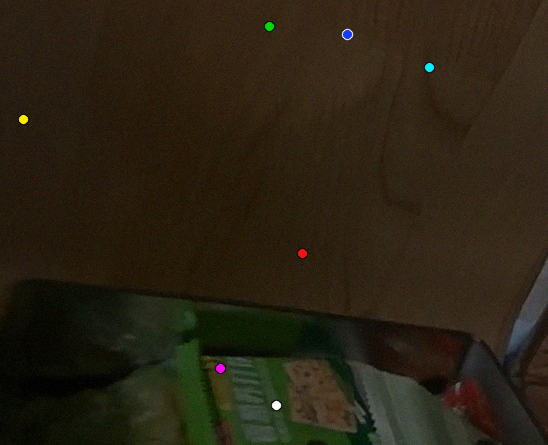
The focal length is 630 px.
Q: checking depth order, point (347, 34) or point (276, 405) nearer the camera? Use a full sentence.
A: In this photo, of point (347, 34) and point (276, 405), the one closer to the camera is point (276, 405).
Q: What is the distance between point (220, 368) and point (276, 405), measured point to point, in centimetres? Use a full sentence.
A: Point (220, 368) and point (276, 405) sit about 2.8 centimetres from each other.
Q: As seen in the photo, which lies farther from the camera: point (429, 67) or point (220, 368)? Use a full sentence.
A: Of the pair point (429, 67) and point (220, 368), the one farther out is point (429, 67).
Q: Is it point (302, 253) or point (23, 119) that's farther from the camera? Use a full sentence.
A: In this photo, of point (302, 253) and point (23, 119), the more distant one is point (302, 253).
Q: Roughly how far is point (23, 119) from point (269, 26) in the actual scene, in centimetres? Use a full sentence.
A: From point (23, 119) to point (269, 26) it is 12.1 centimetres.
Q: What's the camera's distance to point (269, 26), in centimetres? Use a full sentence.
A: The depth of point (269, 26) is 26.5 centimetres.
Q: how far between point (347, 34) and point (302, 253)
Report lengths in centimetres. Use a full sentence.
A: Measured point to point, point (347, 34) and point (302, 253) are 12.3 centimetres apart.
